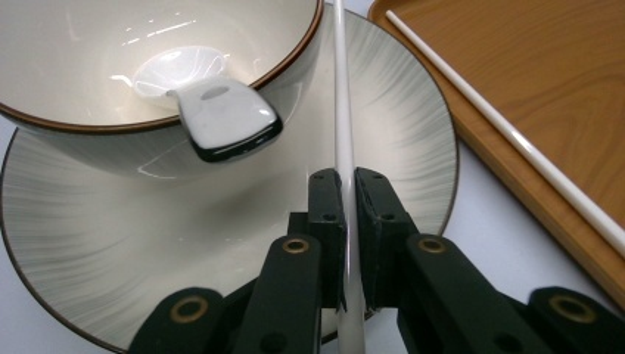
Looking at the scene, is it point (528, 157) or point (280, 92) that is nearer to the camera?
point (280, 92)

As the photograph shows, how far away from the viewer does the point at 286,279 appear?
0.060 meters

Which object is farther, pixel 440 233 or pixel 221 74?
pixel 221 74

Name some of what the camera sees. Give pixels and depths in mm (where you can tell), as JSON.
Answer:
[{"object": "spoon", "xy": [223, 121], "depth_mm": 61}, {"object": "white chopstick", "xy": [339, 111]}, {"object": "grey plate", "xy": [111, 244], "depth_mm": 129}, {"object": "bowl", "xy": [90, 67], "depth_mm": 127}]

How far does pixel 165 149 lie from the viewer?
89 millimetres

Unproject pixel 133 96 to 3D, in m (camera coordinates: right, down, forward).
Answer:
(-0.077, -0.035, 0.137)

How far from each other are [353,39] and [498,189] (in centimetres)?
10.6

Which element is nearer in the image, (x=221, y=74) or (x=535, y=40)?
(x=221, y=74)

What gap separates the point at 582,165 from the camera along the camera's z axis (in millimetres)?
158

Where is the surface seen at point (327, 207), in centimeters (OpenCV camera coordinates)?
(0.4, 0.8, 8.2)

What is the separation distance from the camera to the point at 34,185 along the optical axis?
12.6 cm

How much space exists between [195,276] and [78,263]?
0.137 ft

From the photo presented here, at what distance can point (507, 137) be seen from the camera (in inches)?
6.41

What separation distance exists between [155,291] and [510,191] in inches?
6.41

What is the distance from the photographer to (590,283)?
13.2 cm

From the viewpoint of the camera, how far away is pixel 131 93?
0.450 feet

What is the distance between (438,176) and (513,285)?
5.6cm

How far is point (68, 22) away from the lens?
0.401 feet
